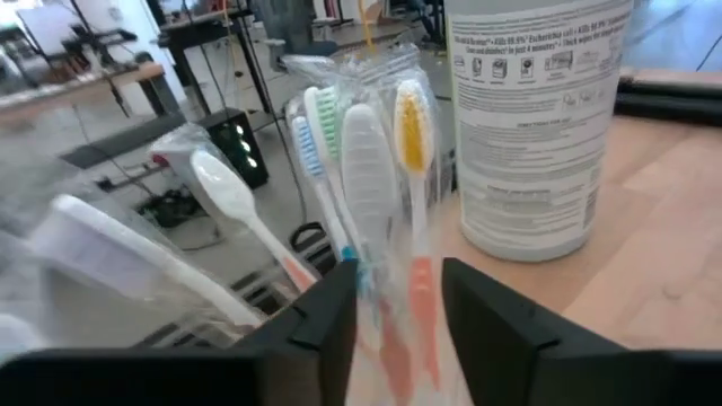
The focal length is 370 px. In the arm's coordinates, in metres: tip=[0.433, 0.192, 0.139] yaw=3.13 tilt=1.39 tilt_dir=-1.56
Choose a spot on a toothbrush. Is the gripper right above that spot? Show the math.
Toothbrush: pixel (227, 190)
Going straight down, the gripper lands: below the picture
Gap right in the picture: about -0.061 m
Gap up in the picture: about 0.041 m
Picture right, in the arm's axes = (cos(yaw), sin(yaw)) = (cos(3.13), sin(3.13)) = (-1.000, 0.012)
Picture up, in the arm's axes = (-sin(yaw), cos(yaw)) = (-0.012, -1.000)
Move = gap right * picture right + gap up * picture up = -0.061 * (-1.000, 0.012) + 0.041 * (-0.012, -1.000) = (0.061, -0.042) m
New position = tip + move = (0.433, 0.192) + (0.061, -0.042) = (0.494, 0.150) m
Length of the move = sqrt(0.061^2 + (-0.042)^2) = 0.074 m
Lined up (within 0.02 m)? 0.074 >= 0.02, so no
